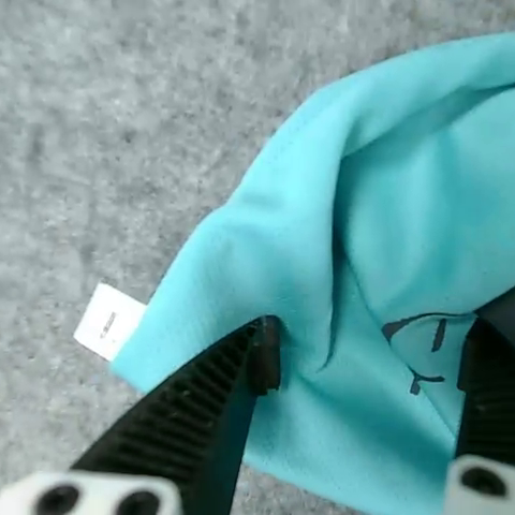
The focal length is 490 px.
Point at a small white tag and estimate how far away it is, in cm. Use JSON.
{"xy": [111, 319], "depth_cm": 13.0}
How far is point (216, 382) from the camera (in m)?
0.103
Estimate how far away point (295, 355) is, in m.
0.128
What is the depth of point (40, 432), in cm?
13.7
